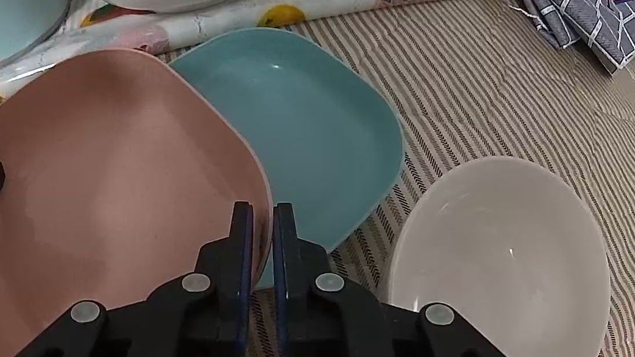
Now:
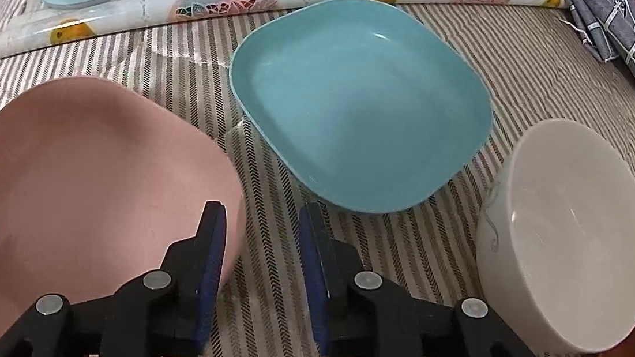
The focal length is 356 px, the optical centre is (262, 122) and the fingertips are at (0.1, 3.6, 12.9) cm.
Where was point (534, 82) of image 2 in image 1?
[474, 88]
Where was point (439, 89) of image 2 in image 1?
[346, 118]
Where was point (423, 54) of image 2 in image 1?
[325, 81]
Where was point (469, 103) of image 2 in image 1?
[379, 137]
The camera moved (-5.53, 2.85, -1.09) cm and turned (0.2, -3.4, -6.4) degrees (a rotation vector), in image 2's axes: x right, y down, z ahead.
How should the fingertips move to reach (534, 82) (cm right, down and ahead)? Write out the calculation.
Same point in image 1: (474, 88)
Lens distortion: too large to triangulate
Depth: about 23.5 cm
Right of the camera: about 23.2 cm
Down from the camera: about -3.4 cm
From the fingertips = (right, down, depth) - fingertips = (23.2, -3.4, 23.5) - (0.1, 3.6, 12.9) = (23.1, -7.0, 10.6) cm
Is that point where the fingertips would close? no
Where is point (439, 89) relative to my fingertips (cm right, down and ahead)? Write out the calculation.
Same point in image 1: (346, 118)
Lens distortion: too large to triangulate
Depth: about 21.3 cm
Right of the camera: about 11.7 cm
Down from the camera: about -2.2 cm
From the fingertips = (right, down, depth) - fingertips = (11.7, -2.2, 21.3) - (0.1, 3.6, 12.9) = (11.6, -5.8, 8.4) cm
Is that point where the fingertips would close? no
